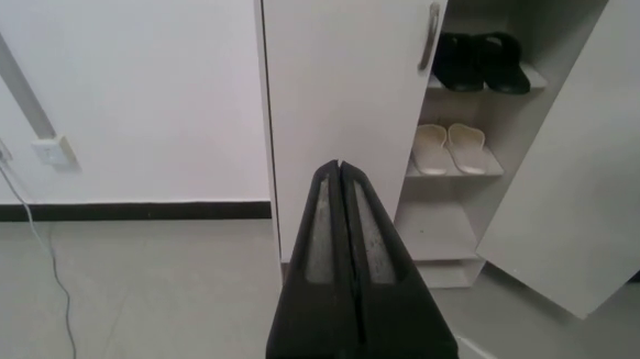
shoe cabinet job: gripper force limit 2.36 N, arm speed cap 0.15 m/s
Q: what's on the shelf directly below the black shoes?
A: a pair of white slip-on shoes
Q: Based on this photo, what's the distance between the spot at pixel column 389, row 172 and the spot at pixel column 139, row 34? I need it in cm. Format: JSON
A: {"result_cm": 62.2}
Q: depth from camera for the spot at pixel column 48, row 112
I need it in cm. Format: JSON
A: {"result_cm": 90.3}
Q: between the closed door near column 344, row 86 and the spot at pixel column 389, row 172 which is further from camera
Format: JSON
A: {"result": "spot at pixel column 389, row 172"}
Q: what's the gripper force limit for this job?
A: 2.36 N
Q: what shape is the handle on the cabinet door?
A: It's a long, narrow, slightly curved bar.
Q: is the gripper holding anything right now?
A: No, the jaws look closed with nothing held between them.
